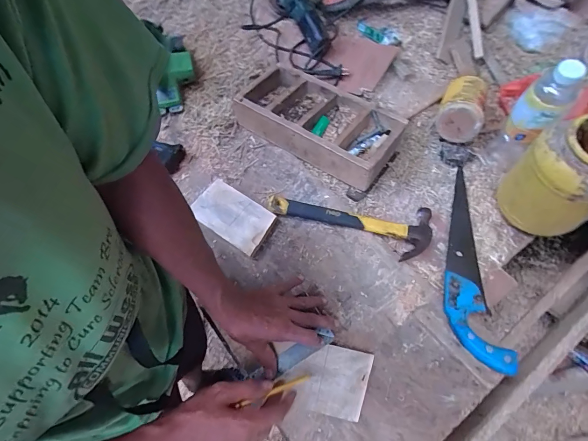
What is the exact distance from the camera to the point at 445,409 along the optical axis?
0.52 m

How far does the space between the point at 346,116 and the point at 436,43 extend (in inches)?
13.08

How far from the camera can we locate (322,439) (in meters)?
0.52

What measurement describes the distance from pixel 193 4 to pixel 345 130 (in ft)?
2.27

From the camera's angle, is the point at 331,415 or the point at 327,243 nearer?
the point at 331,415

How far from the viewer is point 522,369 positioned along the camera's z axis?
0.58 meters

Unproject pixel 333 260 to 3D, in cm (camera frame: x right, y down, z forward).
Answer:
(7.9, 8.0, 66.2)

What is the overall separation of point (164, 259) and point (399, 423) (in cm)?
43.1

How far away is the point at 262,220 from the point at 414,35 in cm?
66.5

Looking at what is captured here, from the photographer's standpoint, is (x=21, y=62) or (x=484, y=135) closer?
(x=21, y=62)

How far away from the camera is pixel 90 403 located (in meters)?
0.42

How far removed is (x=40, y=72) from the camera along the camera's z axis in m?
0.21

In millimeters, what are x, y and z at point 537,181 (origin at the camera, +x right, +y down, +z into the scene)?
(432, -70, 585)

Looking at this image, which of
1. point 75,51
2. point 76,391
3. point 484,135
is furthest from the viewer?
point 484,135

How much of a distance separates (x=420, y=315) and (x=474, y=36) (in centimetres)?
70.8

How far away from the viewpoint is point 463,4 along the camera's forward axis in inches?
31.87

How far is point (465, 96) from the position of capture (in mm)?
719

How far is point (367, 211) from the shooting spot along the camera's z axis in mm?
727

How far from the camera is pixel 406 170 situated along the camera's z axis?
0.76m

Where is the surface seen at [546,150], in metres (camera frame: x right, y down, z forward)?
(0.419, -0.116, 0.547)

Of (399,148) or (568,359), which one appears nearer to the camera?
(399,148)

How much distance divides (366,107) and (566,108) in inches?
14.44

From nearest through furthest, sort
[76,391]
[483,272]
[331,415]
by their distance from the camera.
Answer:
[76,391] → [331,415] → [483,272]
